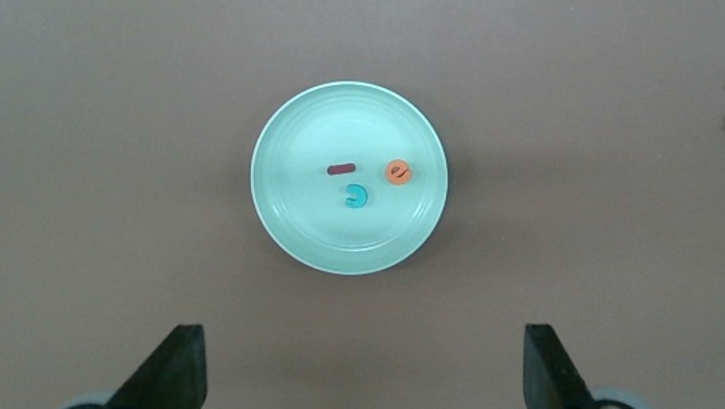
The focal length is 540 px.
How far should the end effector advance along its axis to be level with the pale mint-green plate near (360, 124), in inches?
Approximately 15.4 inches.
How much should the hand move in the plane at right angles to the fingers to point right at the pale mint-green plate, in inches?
It needs 1.2 inches left and 1.4 inches up.
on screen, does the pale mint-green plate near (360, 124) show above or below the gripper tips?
The pale mint-green plate near (360, 124) appears above the gripper tips in the frame.
